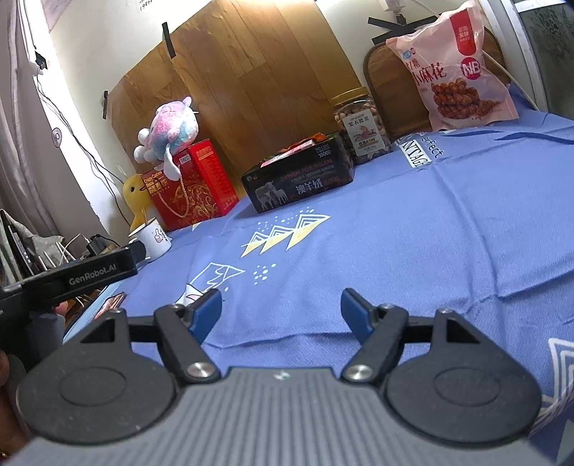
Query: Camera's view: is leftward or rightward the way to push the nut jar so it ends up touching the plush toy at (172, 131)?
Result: leftward
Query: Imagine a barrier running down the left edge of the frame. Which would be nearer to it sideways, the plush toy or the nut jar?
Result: the plush toy
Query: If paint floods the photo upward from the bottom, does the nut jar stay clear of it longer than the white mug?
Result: yes
